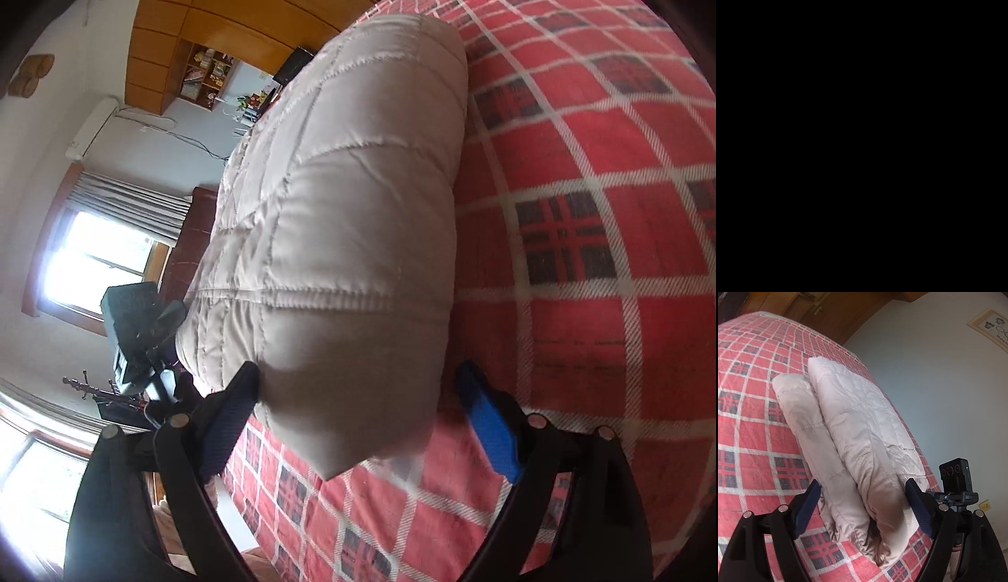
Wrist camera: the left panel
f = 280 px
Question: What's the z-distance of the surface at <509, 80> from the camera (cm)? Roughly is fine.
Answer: The depth is 10 centimetres.

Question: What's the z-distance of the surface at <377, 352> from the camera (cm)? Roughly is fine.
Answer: The depth is 8 centimetres.

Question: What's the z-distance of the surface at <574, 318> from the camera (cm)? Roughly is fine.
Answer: The depth is 7 centimetres.

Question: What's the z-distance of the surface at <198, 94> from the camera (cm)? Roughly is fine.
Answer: The depth is 222 centimetres.

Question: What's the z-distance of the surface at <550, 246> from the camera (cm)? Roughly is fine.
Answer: The depth is 8 centimetres.

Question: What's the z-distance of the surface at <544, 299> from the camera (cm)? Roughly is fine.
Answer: The depth is 8 centimetres.

